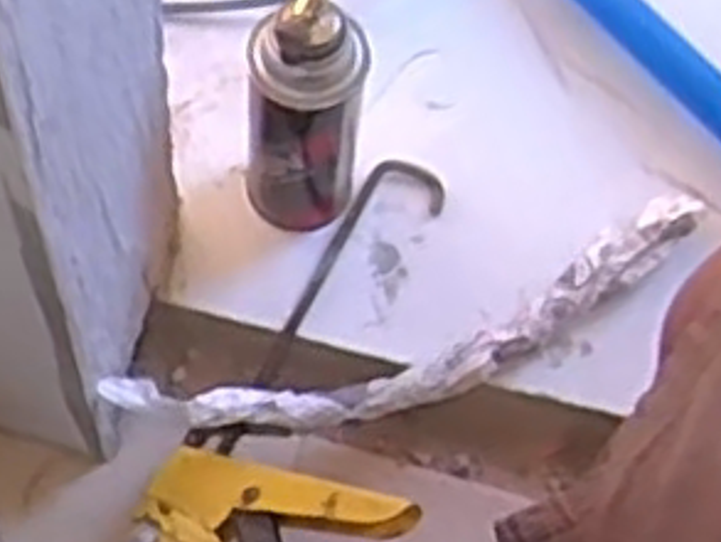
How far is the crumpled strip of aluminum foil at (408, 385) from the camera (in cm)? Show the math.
Edges: (111, 408), (704, 212)
Physical size ~ 35.9 cm
Size in the image = sqrt((704 - 111)**2 + (408 - 212)**2) = 625 px
Focal length ~ 1420 px
Distance from the camera = focal length * physical size / size in the image = 1420 * 35.9 / 625 = 81.6 cm
